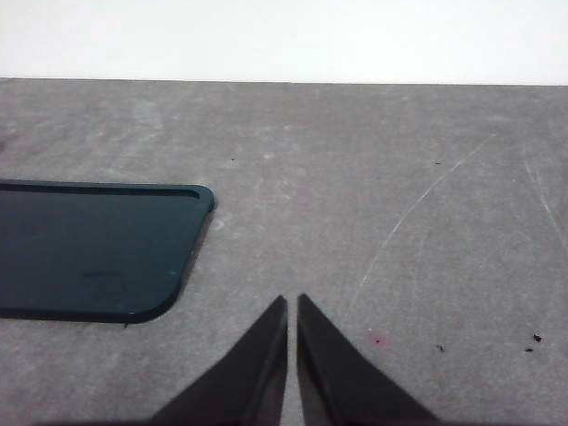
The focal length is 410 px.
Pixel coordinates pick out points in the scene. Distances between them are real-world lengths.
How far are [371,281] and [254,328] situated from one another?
0.211 metres

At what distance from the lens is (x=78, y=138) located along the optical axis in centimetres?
50.6

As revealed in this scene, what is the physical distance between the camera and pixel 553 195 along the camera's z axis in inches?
15.38

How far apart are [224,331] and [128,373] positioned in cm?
5.8

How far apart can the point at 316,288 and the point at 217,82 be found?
497mm

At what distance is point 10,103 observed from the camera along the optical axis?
61.0 cm

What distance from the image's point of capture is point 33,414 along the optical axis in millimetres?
218

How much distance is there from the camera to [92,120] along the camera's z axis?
554mm

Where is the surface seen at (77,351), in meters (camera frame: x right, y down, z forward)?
(-0.123, 0.082, 0.251)

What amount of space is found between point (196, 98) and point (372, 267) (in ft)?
1.391

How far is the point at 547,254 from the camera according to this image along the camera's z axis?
321mm

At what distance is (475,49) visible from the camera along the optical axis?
2.065ft

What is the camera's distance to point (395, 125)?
1.756 ft

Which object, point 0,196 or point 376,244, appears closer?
point 376,244

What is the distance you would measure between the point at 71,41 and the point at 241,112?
32.4cm

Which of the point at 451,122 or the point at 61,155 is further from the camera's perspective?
the point at 451,122

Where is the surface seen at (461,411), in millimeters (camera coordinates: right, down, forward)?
(92, 104, 217)

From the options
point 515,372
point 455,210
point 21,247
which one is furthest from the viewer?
point 455,210

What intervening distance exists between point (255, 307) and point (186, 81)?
52.3 centimetres

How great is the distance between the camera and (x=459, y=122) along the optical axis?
540 millimetres

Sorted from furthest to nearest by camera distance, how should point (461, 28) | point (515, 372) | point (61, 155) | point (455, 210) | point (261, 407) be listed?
point (461, 28) > point (61, 155) > point (455, 210) > point (515, 372) > point (261, 407)

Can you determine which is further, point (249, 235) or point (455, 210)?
point (455, 210)

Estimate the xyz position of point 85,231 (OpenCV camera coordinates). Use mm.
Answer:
(-163, 15, 346)
